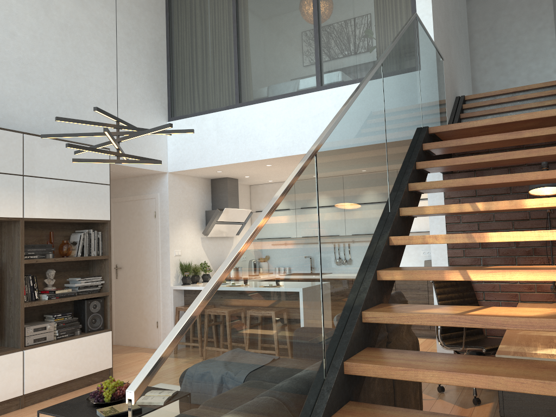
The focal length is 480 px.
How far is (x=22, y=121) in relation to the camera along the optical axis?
15.8ft

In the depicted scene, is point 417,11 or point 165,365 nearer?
point 165,365

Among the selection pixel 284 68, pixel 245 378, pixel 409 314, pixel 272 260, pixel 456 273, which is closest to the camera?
pixel 245 378

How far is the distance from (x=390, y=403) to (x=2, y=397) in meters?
3.29

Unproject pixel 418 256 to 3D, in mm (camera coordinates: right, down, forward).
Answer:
(2117, 717, 7262)

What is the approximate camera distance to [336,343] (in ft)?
6.87

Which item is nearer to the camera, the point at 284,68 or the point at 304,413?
the point at 304,413

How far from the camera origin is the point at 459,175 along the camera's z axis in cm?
474

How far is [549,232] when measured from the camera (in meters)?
2.34

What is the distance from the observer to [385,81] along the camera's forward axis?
3039mm

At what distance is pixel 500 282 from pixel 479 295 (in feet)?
0.74

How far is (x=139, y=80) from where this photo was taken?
6248mm

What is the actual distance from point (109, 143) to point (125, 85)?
285cm

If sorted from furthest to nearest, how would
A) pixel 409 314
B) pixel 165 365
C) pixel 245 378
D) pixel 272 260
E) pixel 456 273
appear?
pixel 456 273 → pixel 409 314 → pixel 272 260 → pixel 245 378 → pixel 165 365

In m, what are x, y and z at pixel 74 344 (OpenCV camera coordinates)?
(-2.01, 1.34, 4.75)

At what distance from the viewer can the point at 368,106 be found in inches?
107

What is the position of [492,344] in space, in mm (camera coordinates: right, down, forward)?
(1768, 1120, 3965)

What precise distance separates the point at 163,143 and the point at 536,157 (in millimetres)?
4778

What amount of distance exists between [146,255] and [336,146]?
16.6ft

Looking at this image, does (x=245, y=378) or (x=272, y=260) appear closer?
(x=245, y=378)

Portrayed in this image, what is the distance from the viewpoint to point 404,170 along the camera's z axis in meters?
3.31

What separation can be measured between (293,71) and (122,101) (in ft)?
7.04

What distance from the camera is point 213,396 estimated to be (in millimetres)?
1330
